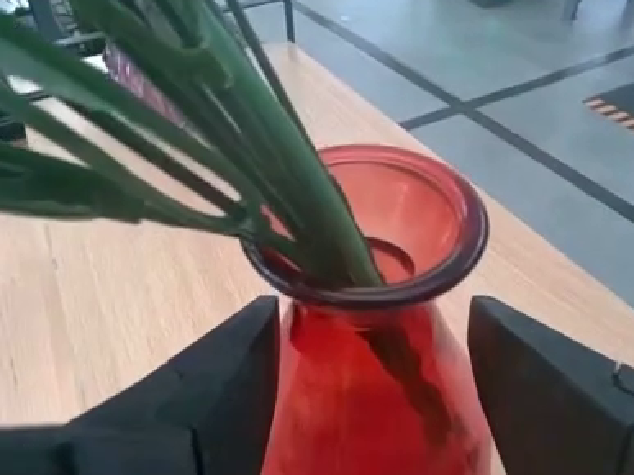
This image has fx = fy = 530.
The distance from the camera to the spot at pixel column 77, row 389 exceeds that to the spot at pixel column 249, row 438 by 27.1 cm.
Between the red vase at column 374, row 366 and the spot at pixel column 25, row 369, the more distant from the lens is the spot at pixel column 25, row 369.
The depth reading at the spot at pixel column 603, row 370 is 7.4 cm.
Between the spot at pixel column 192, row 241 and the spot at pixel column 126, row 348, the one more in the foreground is the spot at pixel column 126, row 348.
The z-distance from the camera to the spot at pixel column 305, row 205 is 8.9 cm.
